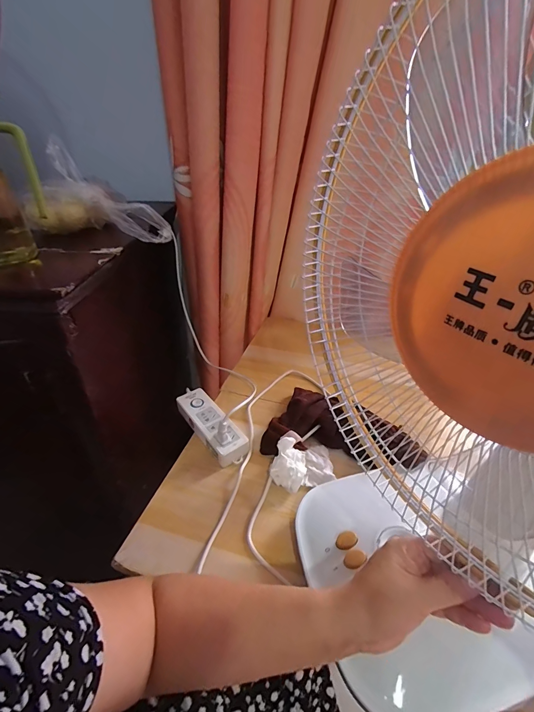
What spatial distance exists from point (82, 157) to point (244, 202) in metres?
0.479

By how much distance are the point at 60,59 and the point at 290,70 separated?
43.1 centimetres

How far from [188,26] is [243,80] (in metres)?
0.106

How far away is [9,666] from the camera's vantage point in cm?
16.7

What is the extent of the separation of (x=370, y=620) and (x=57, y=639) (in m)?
0.225

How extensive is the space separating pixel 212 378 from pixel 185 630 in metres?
0.598

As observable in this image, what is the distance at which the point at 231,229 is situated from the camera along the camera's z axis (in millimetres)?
664

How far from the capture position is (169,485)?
48.9 cm

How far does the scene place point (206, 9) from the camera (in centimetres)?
49.3

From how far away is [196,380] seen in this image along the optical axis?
1128mm

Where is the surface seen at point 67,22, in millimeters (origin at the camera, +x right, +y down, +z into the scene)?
(-361, -602, 581)

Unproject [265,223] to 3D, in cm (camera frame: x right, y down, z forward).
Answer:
(-0.3, -29.8, 72.3)

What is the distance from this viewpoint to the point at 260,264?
771mm

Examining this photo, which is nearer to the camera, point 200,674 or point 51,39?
point 200,674

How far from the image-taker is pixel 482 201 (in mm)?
126

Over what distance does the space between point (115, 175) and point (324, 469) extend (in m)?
0.983

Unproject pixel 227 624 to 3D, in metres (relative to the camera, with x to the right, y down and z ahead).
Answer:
(-0.035, 0.235, 0.281)

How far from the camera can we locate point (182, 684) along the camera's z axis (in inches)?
11.07

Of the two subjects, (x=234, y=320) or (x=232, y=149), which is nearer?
(x=232, y=149)

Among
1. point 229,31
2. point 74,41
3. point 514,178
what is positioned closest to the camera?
point 514,178

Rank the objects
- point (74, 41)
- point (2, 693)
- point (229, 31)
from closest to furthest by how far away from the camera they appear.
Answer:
point (2, 693)
point (229, 31)
point (74, 41)

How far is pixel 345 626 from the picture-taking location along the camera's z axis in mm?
262

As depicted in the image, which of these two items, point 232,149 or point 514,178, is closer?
point 514,178
